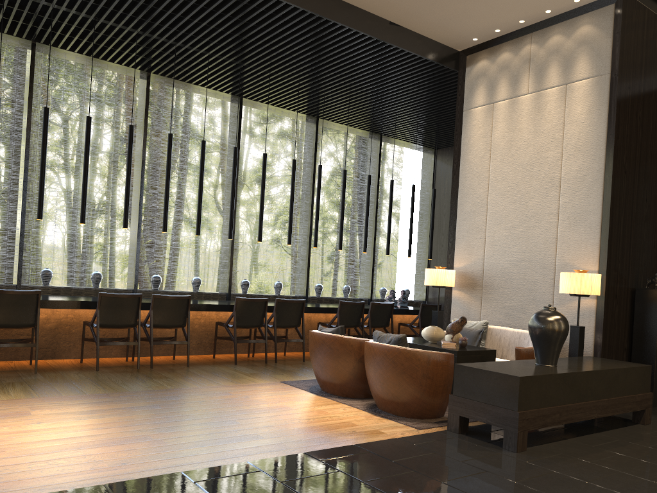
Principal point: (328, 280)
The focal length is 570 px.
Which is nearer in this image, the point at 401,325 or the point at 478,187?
the point at 478,187

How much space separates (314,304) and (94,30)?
478cm

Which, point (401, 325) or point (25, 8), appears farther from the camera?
point (401, 325)

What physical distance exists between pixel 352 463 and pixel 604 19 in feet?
17.3

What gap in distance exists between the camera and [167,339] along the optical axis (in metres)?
6.88

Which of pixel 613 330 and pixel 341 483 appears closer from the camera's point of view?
pixel 341 483

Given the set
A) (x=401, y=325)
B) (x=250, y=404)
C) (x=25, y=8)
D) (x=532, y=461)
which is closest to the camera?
(x=532, y=461)

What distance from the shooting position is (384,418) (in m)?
4.65

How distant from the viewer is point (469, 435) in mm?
4236

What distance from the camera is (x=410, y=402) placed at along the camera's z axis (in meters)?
4.61

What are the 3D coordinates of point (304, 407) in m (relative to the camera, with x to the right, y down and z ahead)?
(-0.21, 1.09, 4.84)

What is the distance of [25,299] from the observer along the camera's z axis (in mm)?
5601

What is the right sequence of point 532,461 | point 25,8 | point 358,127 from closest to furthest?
1. point 532,461
2. point 25,8
3. point 358,127

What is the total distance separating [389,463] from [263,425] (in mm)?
1108

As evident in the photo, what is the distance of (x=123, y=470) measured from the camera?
3.09 m

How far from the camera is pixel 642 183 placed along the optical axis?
20.0 feet

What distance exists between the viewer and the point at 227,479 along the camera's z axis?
9.90ft

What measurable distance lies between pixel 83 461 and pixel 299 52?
563 cm

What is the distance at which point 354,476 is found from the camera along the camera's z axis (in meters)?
3.19

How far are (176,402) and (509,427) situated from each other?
2.66 m

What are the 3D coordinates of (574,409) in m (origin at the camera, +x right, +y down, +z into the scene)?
(1.85, 0.97, 4.26)

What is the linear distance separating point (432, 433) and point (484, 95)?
4613mm

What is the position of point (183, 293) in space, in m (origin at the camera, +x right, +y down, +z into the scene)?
(-2.22, 0.21, 8.71)
